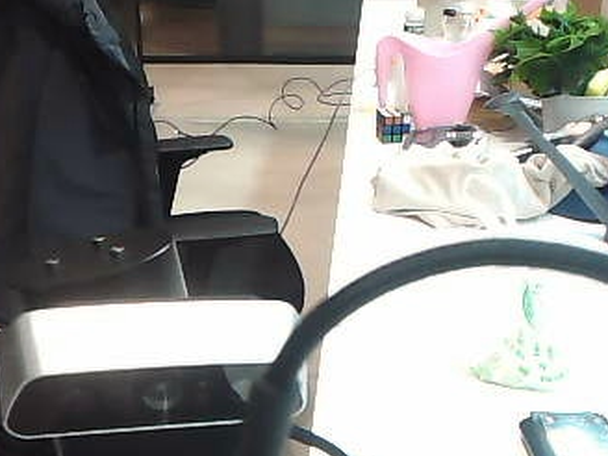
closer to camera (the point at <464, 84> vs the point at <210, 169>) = The point at <464, 84>
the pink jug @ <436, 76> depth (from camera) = 1.6 m
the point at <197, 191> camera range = 3.3 m
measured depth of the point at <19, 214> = 1.6 m
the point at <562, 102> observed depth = 1.5 m
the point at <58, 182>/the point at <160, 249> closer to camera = The point at <160, 249>
